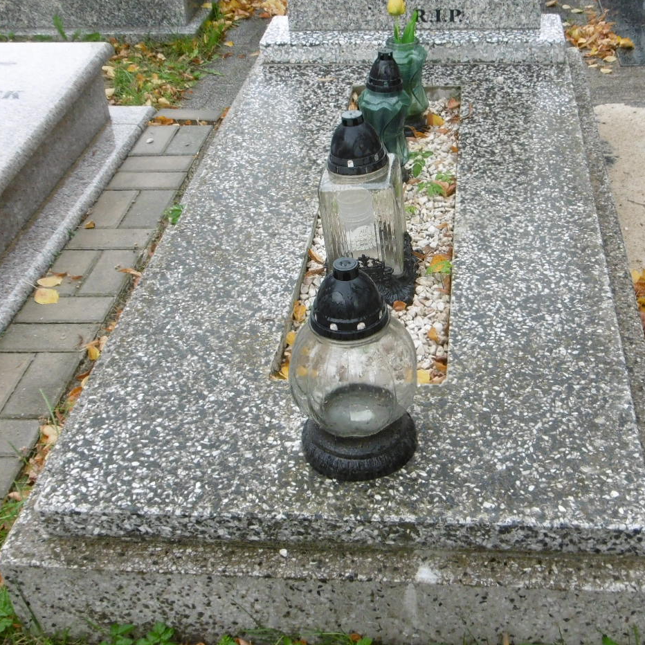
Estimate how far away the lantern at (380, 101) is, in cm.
208.5
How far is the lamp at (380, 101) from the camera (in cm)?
208.5
